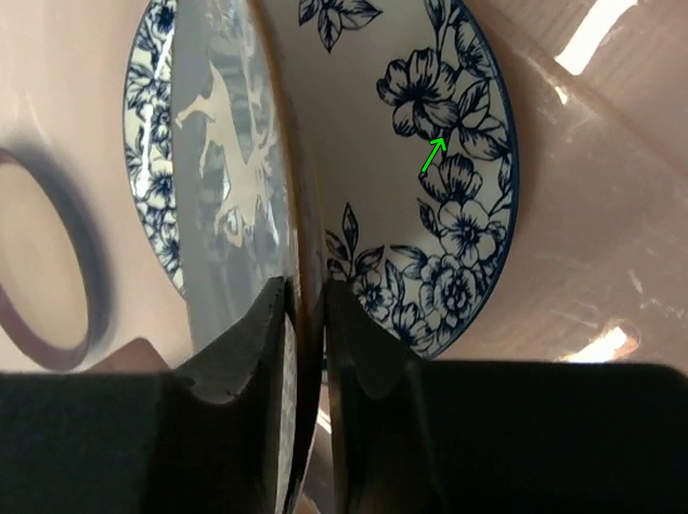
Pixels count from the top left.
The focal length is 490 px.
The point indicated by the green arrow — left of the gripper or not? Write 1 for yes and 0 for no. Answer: 0
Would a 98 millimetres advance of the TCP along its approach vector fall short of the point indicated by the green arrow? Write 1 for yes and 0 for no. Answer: 0
